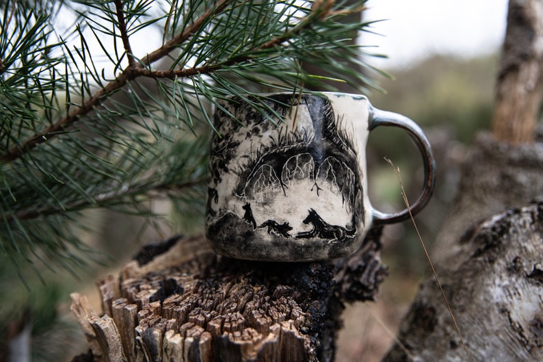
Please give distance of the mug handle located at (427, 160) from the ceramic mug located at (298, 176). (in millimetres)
approx. 85mm

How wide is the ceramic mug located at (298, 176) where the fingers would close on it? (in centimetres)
approx. 11.9cm

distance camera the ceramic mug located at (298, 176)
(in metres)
approx. 0.252m

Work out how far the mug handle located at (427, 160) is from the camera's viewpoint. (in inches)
approx. 11.3in

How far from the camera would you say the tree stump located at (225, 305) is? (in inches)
approx. 9.7in

